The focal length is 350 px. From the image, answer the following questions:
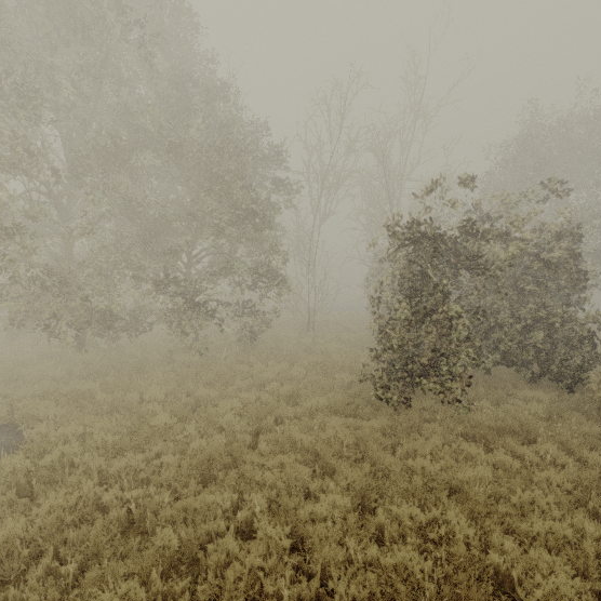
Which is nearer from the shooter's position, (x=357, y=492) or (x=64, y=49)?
(x=357, y=492)

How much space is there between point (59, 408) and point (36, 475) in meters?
3.29

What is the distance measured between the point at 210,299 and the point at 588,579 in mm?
13949

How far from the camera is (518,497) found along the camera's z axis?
17.8 ft

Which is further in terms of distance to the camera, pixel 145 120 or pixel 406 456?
pixel 145 120

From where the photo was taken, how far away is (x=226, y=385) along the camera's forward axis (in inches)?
426

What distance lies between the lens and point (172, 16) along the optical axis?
15292 millimetres

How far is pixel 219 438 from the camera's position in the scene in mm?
7323

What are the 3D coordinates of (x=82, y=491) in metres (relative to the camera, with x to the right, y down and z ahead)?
(-3.39, 2.97, 5.13)

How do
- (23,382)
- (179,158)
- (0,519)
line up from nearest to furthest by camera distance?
1. (0,519)
2. (23,382)
3. (179,158)

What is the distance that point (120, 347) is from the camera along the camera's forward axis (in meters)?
15.4

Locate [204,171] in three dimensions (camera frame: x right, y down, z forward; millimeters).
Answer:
(-3578, -4762, 12834)

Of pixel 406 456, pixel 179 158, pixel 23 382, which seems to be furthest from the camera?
pixel 179 158

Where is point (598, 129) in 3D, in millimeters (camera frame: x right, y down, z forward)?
(16405, -9425, 20245)

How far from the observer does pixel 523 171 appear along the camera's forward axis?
19862mm

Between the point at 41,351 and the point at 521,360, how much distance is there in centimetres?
1828

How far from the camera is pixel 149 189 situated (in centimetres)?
1406

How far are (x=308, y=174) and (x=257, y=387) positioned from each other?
1089cm

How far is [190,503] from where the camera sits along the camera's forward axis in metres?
4.89

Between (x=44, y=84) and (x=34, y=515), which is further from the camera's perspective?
(x=44, y=84)

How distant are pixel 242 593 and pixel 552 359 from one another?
37.6 feet

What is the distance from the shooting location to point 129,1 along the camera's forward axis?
12063 millimetres

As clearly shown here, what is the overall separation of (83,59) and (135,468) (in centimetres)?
1232
